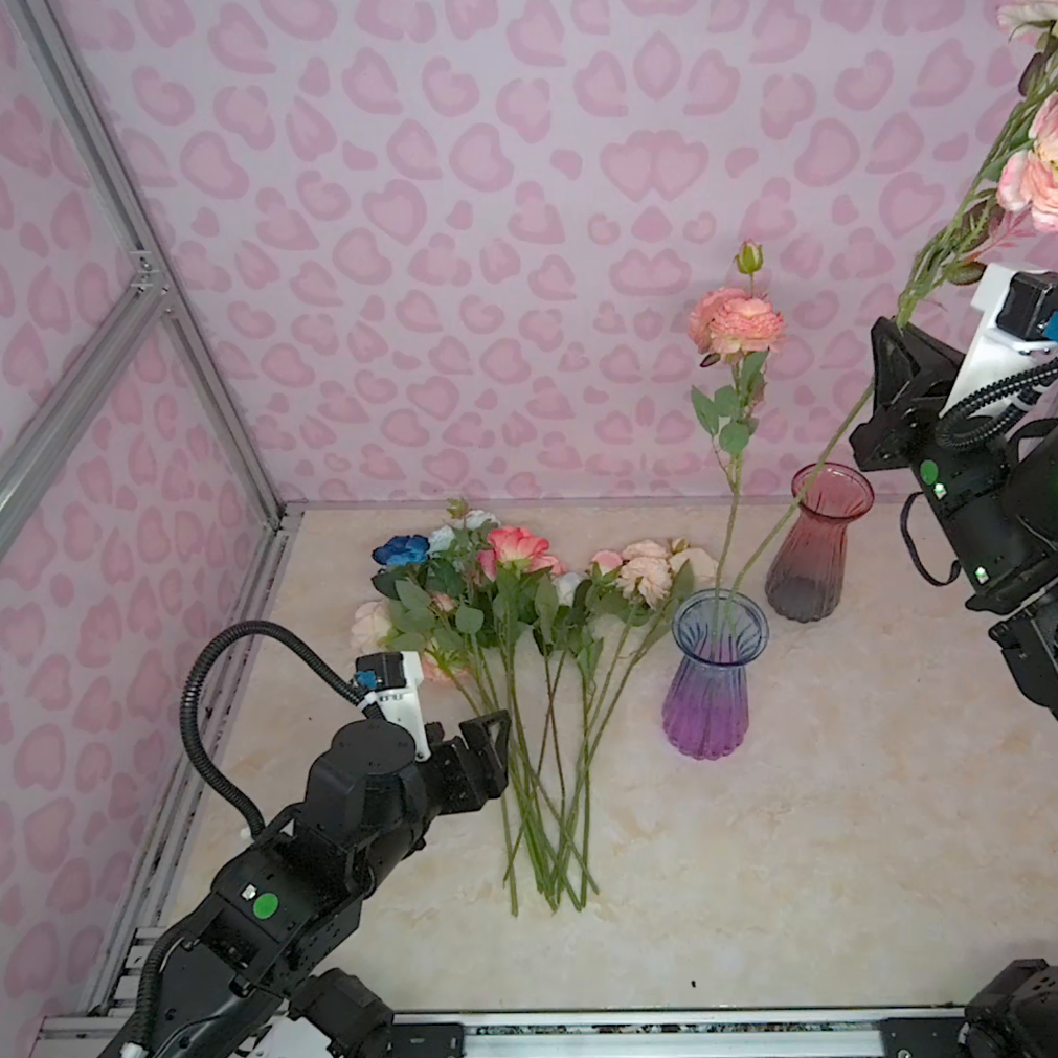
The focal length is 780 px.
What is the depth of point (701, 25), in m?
0.79
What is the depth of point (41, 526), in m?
0.80
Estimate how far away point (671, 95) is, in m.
0.84
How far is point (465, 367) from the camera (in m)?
1.08
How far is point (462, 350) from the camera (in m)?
1.06
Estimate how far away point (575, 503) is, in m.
1.24
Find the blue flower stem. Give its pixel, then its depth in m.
(397, 549), 1.045 m
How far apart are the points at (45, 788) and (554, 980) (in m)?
0.55
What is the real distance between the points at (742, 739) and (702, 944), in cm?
23.6
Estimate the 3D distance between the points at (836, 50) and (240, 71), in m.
0.62
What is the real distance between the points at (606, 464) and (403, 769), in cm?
76.6
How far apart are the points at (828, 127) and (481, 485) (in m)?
0.69
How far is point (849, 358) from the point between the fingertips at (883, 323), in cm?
3.2
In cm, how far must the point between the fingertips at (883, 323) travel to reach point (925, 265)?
5.2
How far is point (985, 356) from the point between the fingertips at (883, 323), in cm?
10.8
